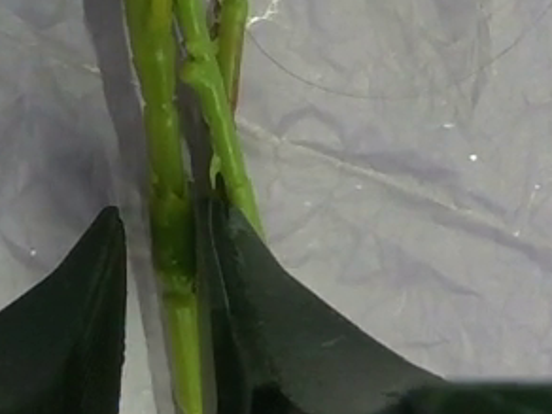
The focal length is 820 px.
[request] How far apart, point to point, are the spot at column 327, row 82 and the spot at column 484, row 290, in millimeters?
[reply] 65 mm
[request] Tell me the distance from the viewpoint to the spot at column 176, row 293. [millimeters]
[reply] 154 mm
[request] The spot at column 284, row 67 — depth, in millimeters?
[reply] 148 mm
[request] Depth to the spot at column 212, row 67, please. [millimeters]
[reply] 137 mm
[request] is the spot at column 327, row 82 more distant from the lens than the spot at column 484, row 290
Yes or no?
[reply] no
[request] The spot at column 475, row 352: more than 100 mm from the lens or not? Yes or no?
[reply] yes
